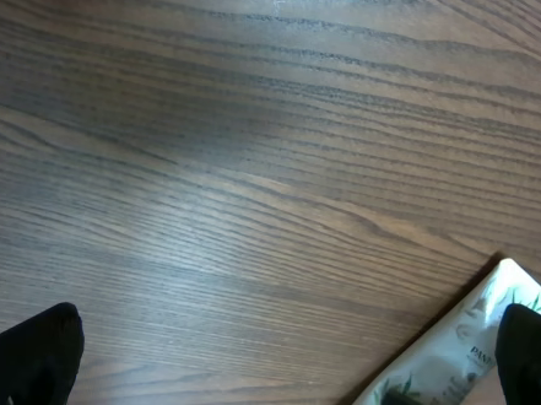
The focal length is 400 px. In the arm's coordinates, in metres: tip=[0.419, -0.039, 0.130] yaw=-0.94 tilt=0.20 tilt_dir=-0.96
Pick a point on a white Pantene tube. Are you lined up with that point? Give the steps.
White Pantene tube: at (434, 373)
Spot straight below the gripper: (231, 136)
Gap right in the image: about 0.152 m
Gap up in the image: about -0.202 m
Image right, in the arm's axes = (cos(yaw), sin(yaw)) = (cos(-0.94), sin(-0.94)) = (0.590, -0.808)
Image up, in the arm's axes = (-sin(yaw), cos(yaw)) = (0.808, 0.590)
Move = gap right * image right + gap up * image up = 0.152 * (0.590, -0.808) + (-0.202) * (0.808, 0.590) = (-0.074, -0.242) m
Target = tip + move = (0.419, -0.039) + (-0.074, -0.242) = (0.345, -0.281) m
Distance to move = sqrt((-0.074)^2 + (-0.242)^2) = 0.253 m
Lined up (within 0.02 m)? 0.253 >= 0.02, so no
